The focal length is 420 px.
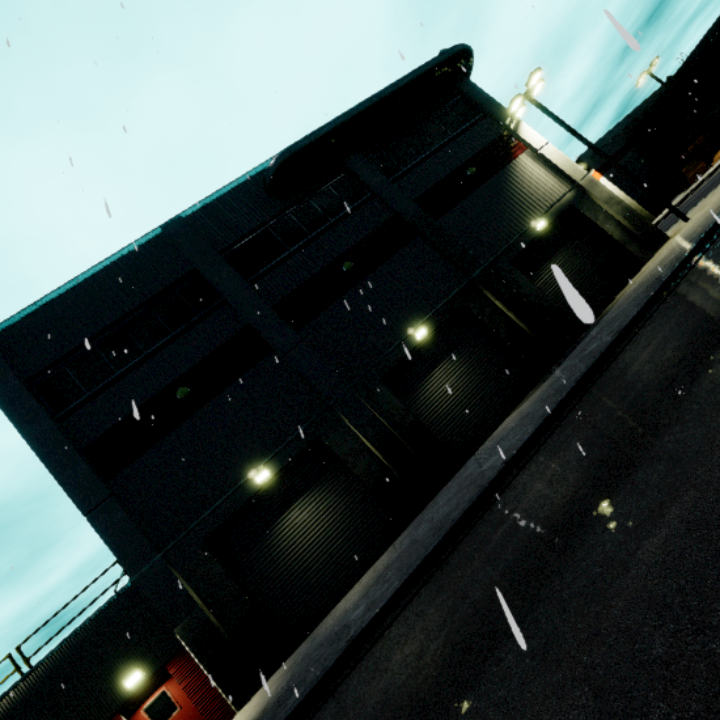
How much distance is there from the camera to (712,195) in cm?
1873

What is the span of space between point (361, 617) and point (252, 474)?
257 inches

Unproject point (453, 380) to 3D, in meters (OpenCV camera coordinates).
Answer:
(3.73, 0.82, 16.37)

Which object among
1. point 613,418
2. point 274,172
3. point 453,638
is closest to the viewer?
point 453,638

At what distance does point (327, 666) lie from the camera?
26.1ft

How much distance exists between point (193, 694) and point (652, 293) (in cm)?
1740

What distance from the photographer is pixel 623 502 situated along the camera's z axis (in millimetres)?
4577

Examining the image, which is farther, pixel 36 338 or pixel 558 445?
pixel 36 338

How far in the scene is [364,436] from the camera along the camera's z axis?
14829 mm

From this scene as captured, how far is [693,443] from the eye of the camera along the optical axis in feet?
14.3

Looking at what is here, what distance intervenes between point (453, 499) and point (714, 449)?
7.85 m

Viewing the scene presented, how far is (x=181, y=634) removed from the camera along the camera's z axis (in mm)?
12432

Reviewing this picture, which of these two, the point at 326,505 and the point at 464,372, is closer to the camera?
the point at 326,505

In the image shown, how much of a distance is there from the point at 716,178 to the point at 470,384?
26.2 metres

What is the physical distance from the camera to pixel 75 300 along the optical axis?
53.4ft

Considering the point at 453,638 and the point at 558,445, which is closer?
the point at 453,638

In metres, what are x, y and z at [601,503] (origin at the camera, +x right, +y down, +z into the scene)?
(2.99, 1.77, 4.97)

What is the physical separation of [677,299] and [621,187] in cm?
4485

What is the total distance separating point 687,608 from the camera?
278 cm

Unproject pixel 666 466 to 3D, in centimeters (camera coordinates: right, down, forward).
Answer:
(340, 118, 443)

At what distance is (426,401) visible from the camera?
630 inches

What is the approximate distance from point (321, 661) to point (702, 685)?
8398 millimetres

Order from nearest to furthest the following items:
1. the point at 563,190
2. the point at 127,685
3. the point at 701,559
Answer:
the point at 701,559, the point at 127,685, the point at 563,190
